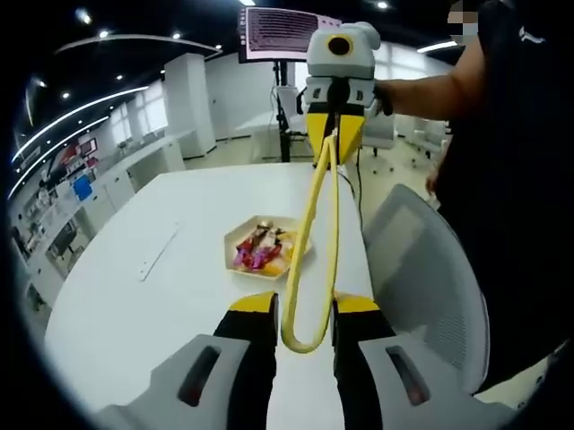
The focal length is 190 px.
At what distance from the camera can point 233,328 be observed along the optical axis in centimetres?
6.7

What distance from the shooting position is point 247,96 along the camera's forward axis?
3992 millimetres

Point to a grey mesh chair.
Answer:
[421,269]

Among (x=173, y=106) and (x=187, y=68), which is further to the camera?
(x=173, y=106)

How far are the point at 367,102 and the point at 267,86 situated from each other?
4801 millimetres

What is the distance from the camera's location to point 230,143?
452.1 cm

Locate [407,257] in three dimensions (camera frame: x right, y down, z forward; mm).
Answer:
(217, 92, 337)

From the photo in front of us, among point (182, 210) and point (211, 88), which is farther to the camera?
point (211, 88)

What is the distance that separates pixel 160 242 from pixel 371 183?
229.0cm

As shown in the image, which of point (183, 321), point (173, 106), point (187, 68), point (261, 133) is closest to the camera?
point (183, 321)

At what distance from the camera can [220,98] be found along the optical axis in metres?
3.999

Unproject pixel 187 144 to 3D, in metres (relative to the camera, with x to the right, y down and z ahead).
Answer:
(-2.646, -1.580, 3.650)

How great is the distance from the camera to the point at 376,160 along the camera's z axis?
2.875 metres

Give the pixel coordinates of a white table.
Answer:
(117,305)

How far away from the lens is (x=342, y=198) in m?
0.629

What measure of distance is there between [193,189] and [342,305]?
877 mm

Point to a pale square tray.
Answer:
(235, 240)

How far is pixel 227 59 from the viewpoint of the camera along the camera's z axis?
3375mm

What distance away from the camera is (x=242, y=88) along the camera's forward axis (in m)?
3.863

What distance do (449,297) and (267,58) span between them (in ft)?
3.376
